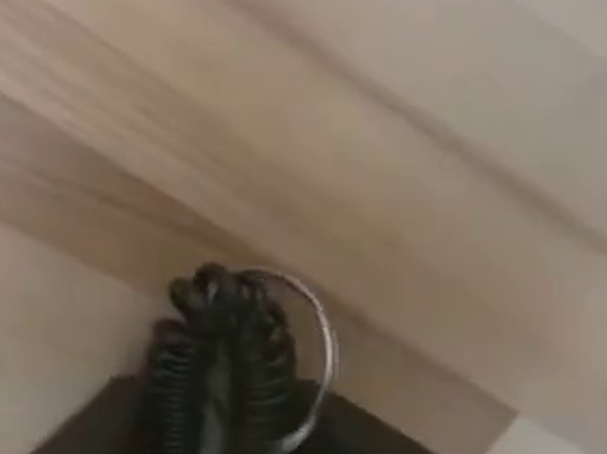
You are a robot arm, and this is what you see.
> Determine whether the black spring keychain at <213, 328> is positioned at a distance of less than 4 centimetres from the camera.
nope
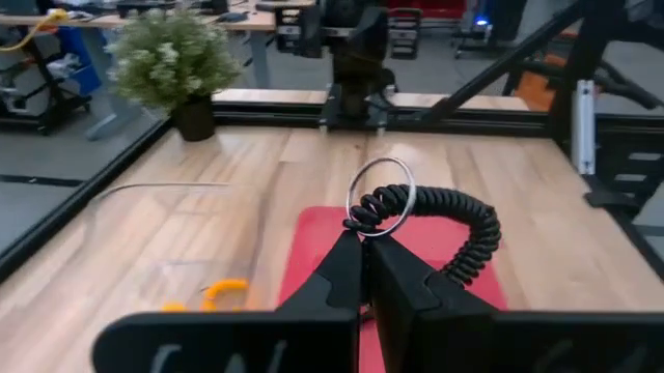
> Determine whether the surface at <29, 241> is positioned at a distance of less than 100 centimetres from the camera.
yep
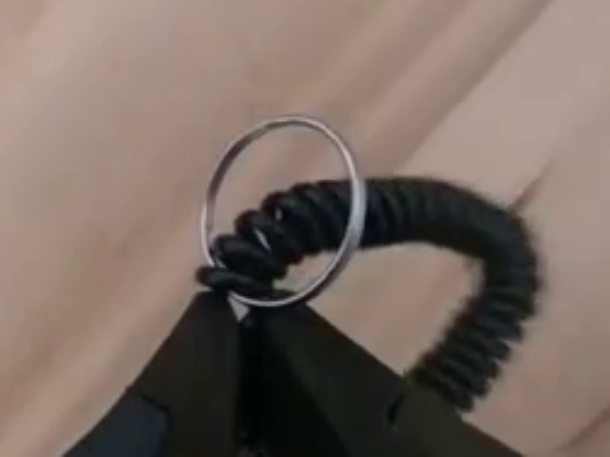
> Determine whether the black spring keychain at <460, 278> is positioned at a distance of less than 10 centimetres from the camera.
nope
